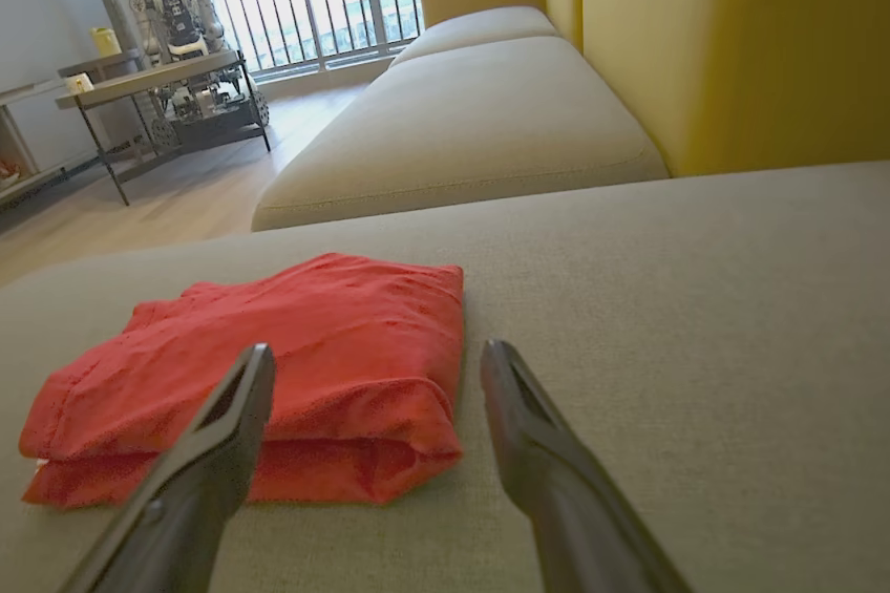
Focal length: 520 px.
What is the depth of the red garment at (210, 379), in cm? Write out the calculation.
True size ≈ 20.9 cm
Edge pixels: (46, 382), (459, 376)
Apparent size = √((459 − 46)² + (382 − 376)²) = 413 px
Distance = focal length × true size ÷ apparent size = 520 × 20.9 ÷ 413 = 26.3 cm
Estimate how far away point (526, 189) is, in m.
0.66
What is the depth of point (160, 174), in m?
2.51
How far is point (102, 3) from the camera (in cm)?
321.6
